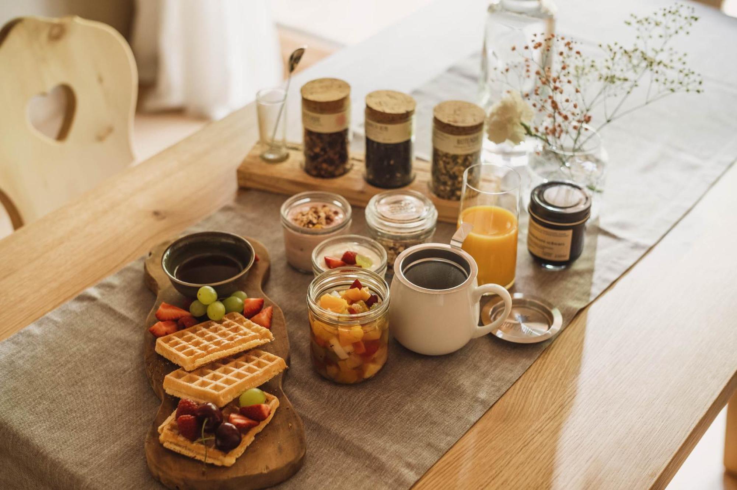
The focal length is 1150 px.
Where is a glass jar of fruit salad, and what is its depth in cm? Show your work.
Position in the image: (348, 323)
Opposite edges: (348, 267), (348, 382)
Size in pixels = 382 − 267 = 115 px
Actual size ≈ 11.3 cm
Depth = focal length × actual size ÷ size in pixels = 1150 × 11.3 ÷ 115 = 113.0 cm
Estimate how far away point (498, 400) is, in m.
1.138
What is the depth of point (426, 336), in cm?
116.1
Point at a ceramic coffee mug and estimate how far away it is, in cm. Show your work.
Position in the image: (439, 299)
Opposite edges: (417, 245), (458, 348)
Size in pixels = √((458 − 417)² + (348 − 245)²) = 111 px
Actual size ≈ 11.2 cm
Depth = focal length × actual size ÷ size in pixels = 1150 × 11.2 ÷ 111 = 116.0 cm
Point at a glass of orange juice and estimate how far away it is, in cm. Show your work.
Position in the image: (491, 220)
Opposite edges: (487, 164), (496, 282)
Size in pixels = √((496 − 487)² + (282 − 164)²) = 118 px
Actual size ≈ 12.9 cm
Depth = focal length × actual size ÷ size in pixels = 1150 × 12.9 ÷ 118 = 125.7 cm
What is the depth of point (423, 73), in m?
1.706
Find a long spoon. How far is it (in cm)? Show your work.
Position in the image: (292, 68)
Opposite edges: (271, 146), (298, 48)
Size in pixels = √((298 − 271)² + (146 − 48)²) = 102 px
Actual size ≈ 12.2 cm
Depth = focal length × actual size ÷ size in pixels = 1150 × 12.2 ÷ 102 = 137.5 cm
